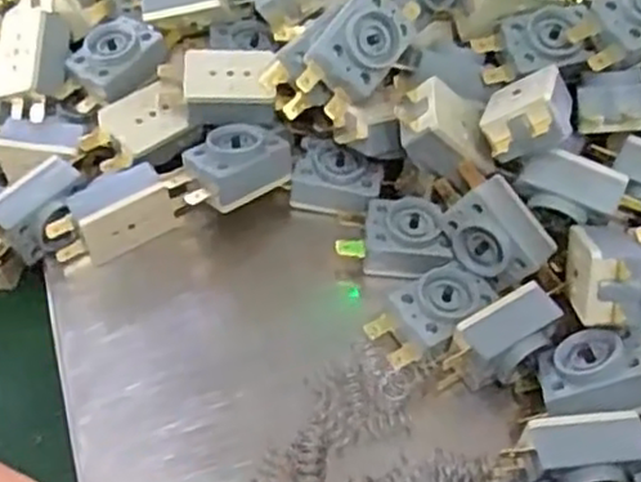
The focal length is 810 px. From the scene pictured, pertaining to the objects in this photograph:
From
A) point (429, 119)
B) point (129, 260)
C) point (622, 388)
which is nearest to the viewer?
point (622, 388)

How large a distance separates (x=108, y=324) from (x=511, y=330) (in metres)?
0.151

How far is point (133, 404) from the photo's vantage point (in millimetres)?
292

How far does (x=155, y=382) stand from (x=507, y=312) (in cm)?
13.0

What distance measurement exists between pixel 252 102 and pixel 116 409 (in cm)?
13.0

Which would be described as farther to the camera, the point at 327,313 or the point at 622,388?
the point at 327,313

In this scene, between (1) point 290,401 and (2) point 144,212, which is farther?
(2) point 144,212

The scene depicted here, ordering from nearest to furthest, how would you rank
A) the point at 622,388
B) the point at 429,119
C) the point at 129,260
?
the point at 622,388 < the point at 429,119 < the point at 129,260

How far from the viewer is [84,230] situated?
1.025 ft

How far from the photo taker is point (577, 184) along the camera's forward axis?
11.67 inches

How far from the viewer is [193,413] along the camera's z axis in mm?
289

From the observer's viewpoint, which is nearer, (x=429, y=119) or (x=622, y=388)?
(x=622, y=388)

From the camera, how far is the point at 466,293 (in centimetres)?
29.8

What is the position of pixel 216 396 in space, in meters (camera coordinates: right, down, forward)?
(-0.037, 0.056, 0.292)

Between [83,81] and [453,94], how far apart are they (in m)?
0.153

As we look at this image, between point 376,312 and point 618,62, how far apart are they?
0.431ft

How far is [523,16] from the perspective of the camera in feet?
1.058

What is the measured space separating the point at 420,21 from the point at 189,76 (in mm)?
98

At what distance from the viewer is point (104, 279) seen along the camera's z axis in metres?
0.327

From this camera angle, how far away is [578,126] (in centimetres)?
30.4

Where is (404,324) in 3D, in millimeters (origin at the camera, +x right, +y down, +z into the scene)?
(31, 30, 293)

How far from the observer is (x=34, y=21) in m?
0.340

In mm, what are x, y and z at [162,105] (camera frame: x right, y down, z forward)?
(-64, -55, 332)
